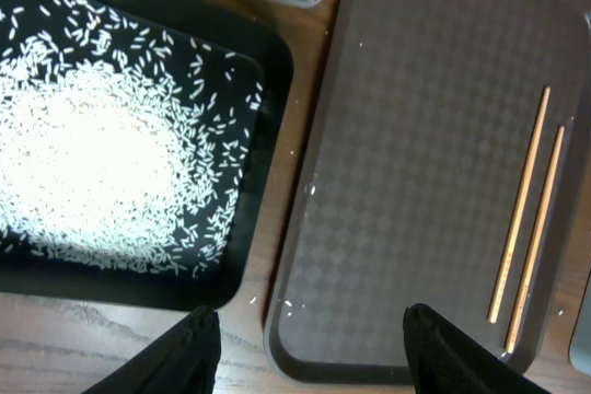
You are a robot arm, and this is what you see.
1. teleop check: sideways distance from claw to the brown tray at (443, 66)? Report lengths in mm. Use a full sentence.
The left/right displacement of the brown tray at (443, 66) relative to the tool tip is 118 mm right.
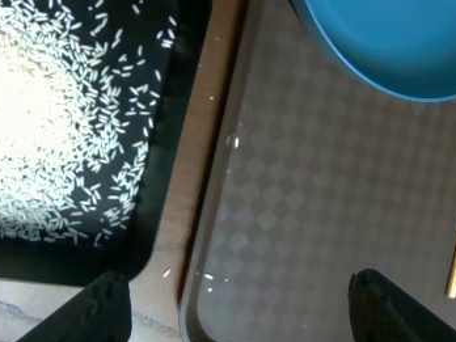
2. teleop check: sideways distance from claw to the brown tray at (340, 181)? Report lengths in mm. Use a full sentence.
The left/right displacement of the brown tray relative to the tool tip is 77 mm right.
